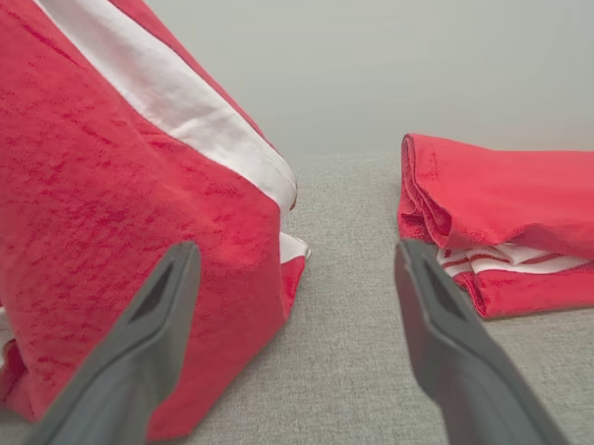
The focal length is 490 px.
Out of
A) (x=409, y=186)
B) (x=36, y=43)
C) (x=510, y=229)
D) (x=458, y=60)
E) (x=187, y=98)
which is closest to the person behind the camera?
(x=36, y=43)

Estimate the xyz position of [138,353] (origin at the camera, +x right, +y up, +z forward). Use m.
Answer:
(-0.026, -0.022, 0.080)

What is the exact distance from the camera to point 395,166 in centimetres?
44.1

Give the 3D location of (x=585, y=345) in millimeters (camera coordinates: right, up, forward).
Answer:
(147, -63, 247)

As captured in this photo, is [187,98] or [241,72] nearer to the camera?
[187,98]

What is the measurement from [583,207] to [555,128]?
0.533m

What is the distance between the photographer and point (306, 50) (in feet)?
2.300

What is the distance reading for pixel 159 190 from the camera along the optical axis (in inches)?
7.02

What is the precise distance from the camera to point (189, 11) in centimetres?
67.6

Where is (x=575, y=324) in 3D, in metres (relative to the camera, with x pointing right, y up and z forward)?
(0.150, -0.055, 0.261)

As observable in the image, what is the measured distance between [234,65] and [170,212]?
0.582 m

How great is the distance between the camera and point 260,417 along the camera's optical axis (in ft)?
0.714

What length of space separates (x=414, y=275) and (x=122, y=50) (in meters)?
0.156

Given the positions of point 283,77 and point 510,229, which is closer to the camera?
point 510,229

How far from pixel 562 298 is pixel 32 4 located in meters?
0.289

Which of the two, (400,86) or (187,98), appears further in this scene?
(400,86)

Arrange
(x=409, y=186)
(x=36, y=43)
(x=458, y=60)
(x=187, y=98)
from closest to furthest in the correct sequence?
(x=36, y=43)
(x=187, y=98)
(x=409, y=186)
(x=458, y=60)

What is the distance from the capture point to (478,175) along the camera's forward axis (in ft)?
1.110

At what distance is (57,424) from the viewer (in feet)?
0.216

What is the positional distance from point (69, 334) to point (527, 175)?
30.4 cm

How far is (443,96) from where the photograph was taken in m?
0.733

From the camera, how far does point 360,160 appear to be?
1.501 ft

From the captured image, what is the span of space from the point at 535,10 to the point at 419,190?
516 millimetres
